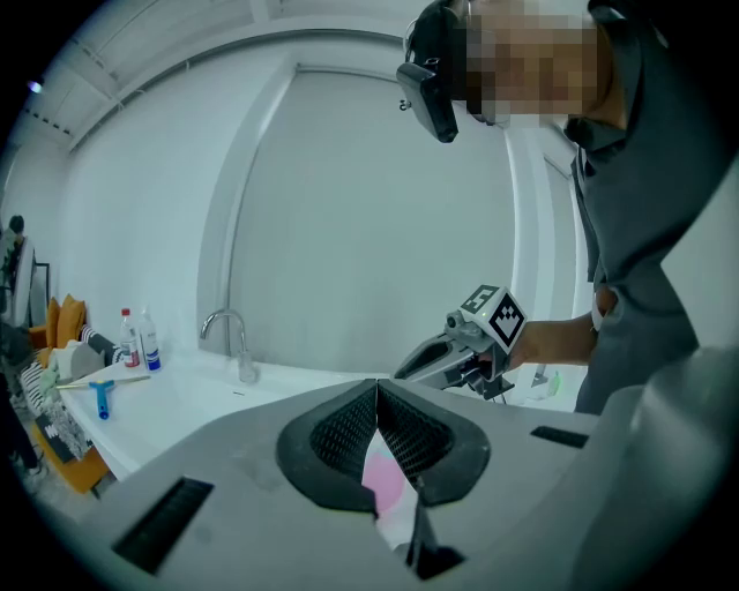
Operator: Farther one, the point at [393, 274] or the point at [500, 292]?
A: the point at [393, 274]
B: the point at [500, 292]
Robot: A
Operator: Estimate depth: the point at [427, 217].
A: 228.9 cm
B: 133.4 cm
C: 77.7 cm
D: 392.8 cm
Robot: C
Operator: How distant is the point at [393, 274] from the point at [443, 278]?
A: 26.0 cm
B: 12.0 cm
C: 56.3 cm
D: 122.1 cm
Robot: A
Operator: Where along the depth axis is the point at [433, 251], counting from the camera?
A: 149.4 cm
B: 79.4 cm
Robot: B
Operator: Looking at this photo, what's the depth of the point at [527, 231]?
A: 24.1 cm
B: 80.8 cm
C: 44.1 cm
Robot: B
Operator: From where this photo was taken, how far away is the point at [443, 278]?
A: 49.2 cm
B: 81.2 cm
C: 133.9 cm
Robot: B
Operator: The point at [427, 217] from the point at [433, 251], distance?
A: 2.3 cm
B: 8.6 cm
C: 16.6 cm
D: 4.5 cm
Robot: C
